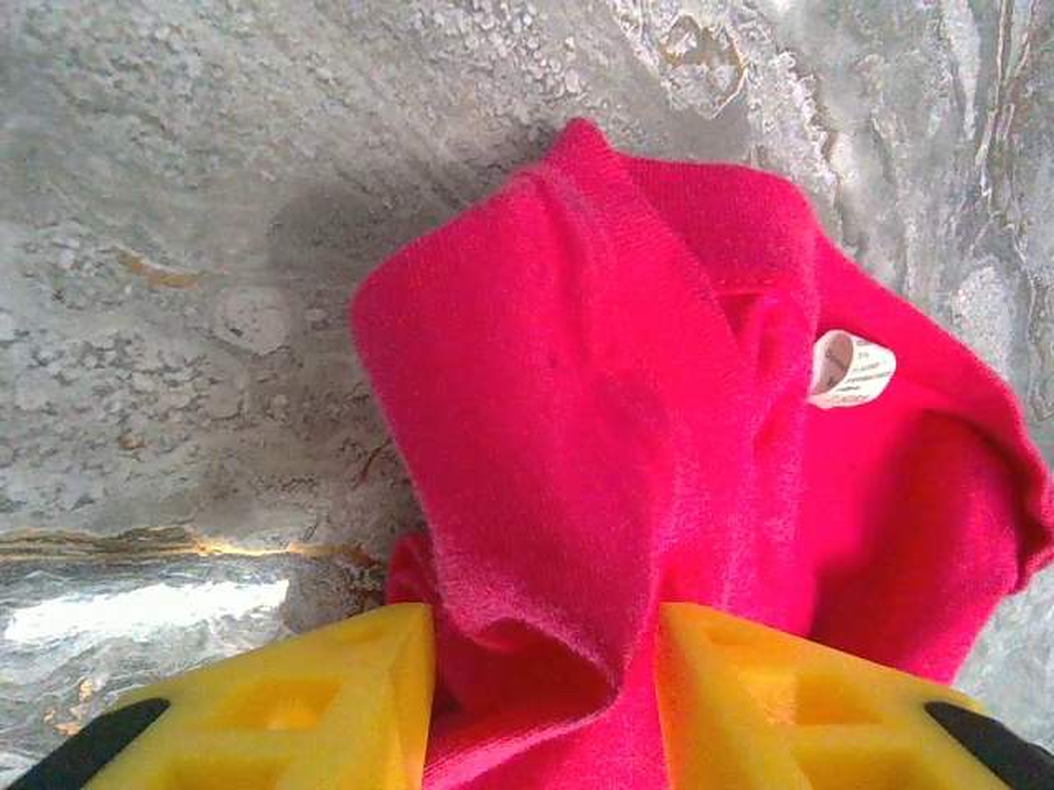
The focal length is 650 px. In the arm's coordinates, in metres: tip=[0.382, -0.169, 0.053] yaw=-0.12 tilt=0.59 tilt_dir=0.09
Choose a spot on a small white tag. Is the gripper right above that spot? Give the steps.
Small white tag: pixel (853, 369)
Spot straight below the gripper: (544, 638)
Error right in the image ~ 0.083 m
Error up in the image ~ 0.025 m
Image right, in the arm's axes = (cos(yaw), sin(yaw)) = (cos(-0.12), sin(-0.12)) = (0.993, -0.120)
Image up, in the arm's axes = (-sin(yaw), cos(yaw)) = (0.120, 0.993)
Move = error right * image right + error up * image up = 0.083 * (0.993, -0.120) + 0.025 * (0.120, 0.993) = (0.085, 0.015) m
Target = tip + move = (0.382, -0.169) + (0.085, 0.015) = (0.467, -0.154) m
Length of the move = sqrt(0.085**2 + 0.015**2) = 0.086 m
Lined up (within 0.02 m)? 0.086 >= 0.02, so no
